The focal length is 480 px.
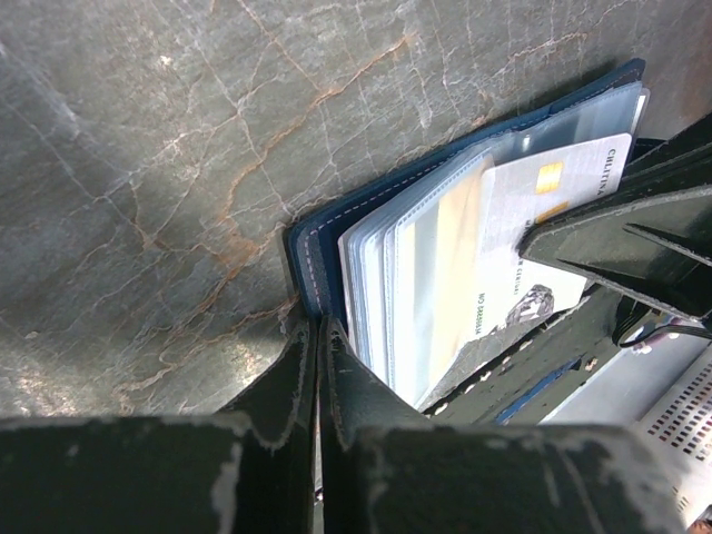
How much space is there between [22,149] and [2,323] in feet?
0.118

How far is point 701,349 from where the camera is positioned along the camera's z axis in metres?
0.719

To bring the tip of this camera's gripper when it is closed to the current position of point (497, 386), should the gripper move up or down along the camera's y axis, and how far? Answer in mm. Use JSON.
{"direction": "down", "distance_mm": 50}

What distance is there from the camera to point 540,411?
352mm

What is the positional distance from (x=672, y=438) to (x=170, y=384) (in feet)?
2.315

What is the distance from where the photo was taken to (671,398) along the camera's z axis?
2.221 feet

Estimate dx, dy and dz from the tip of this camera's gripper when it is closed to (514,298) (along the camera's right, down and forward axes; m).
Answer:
(0.076, -0.006, 0.050)

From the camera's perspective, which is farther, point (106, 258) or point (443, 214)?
point (443, 214)

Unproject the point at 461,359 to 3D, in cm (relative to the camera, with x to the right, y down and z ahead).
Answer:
(5.0, 4.4, 23.3)

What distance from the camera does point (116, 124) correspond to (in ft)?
0.286

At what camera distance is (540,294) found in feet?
0.669

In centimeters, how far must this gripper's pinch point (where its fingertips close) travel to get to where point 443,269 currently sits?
4.5

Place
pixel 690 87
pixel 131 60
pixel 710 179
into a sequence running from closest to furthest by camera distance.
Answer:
pixel 131 60 < pixel 710 179 < pixel 690 87

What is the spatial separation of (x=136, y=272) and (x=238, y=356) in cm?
4.4

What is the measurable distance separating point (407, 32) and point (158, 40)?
0.204 ft

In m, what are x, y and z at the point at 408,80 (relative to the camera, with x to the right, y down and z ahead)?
(0.014, -0.049, 0.128)

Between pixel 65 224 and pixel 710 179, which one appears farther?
pixel 710 179

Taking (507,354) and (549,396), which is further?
(549,396)

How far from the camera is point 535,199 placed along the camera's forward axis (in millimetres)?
172

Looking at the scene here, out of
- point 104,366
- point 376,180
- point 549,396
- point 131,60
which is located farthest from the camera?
point 549,396

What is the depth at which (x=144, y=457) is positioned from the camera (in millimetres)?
31

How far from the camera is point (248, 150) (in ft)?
0.354

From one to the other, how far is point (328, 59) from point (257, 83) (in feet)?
0.062

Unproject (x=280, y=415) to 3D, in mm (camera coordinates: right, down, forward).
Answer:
(-12, 24, 76)

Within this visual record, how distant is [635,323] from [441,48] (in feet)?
1.026

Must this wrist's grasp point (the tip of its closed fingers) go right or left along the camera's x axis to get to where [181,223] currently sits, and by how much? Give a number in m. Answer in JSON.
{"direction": "left", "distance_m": 0.027}

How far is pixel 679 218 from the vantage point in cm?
17.9
